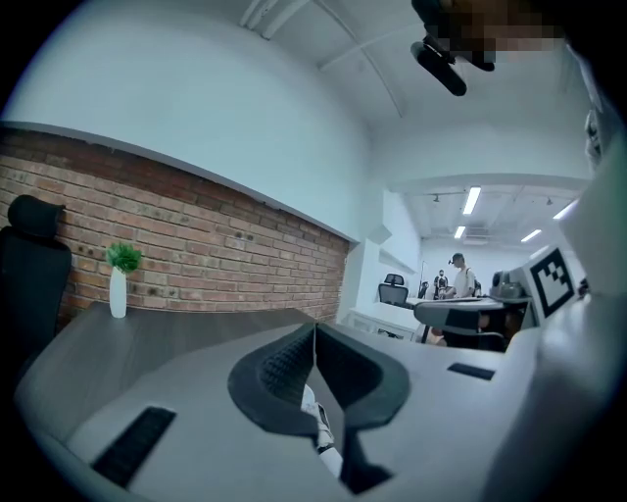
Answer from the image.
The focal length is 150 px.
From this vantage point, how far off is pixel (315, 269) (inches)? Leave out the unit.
50.0
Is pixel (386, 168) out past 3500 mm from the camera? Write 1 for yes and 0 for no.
0
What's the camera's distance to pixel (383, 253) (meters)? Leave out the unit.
2.289
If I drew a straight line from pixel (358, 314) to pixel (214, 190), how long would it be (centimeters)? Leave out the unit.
142.8
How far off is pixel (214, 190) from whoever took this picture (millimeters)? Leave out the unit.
669
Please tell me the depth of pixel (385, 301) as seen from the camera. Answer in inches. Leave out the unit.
91.9
